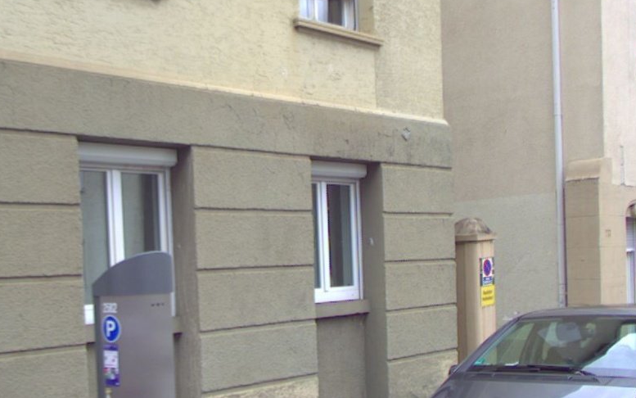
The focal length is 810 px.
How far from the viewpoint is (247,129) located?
7615 millimetres

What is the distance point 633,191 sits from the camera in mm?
14374

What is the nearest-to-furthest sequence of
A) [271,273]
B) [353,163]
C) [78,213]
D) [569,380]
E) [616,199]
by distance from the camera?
[569,380]
[78,213]
[271,273]
[353,163]
[616,199]

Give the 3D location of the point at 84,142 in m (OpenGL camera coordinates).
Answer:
(-1.89, 0.45, -6.49)

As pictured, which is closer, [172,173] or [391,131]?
[172,173]

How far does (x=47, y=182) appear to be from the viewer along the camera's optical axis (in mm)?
5919

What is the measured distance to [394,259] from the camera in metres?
9.20

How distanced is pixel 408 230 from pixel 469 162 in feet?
20.4

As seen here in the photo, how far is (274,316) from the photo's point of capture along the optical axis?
770 centimetres

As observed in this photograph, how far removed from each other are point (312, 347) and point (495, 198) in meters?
7.69

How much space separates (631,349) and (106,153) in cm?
503

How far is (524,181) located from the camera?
14642 millimetres

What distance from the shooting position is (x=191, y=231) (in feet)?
23.3

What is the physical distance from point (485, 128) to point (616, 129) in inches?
83.5

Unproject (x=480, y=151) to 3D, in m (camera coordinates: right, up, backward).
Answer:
(2.79, 0.75, -15.16)

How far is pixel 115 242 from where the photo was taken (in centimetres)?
683

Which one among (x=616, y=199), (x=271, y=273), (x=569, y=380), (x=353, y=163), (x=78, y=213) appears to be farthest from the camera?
(x=616, y=199)

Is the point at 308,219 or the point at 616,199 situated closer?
the point at 308,219

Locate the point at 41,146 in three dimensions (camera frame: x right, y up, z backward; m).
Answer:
(-2.07, 0.39, -5.94)

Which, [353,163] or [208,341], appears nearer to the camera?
[208,341]

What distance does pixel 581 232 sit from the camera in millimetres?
13706

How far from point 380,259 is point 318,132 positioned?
1.65m

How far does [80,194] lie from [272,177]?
2.16 metres
